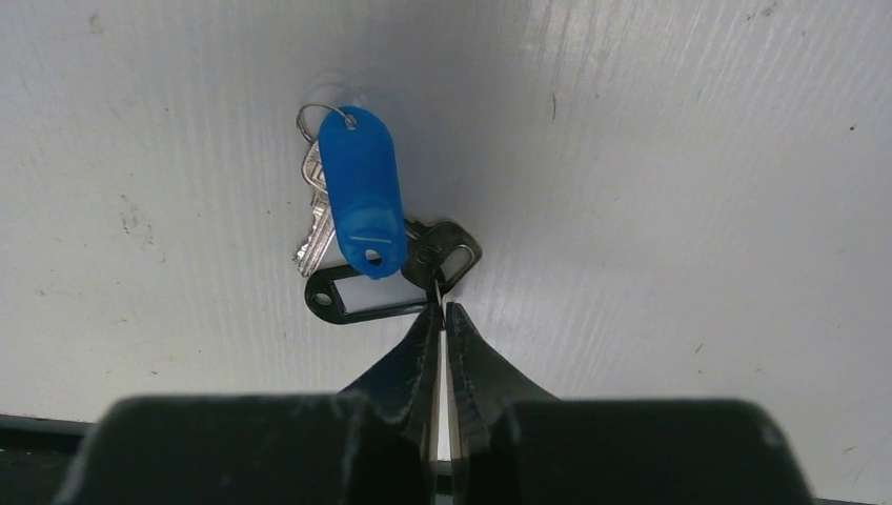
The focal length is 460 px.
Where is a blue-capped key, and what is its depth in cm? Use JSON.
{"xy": [358, 155], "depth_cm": 11.5}
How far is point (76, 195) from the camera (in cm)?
13.9
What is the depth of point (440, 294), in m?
0.153
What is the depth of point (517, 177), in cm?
13.0
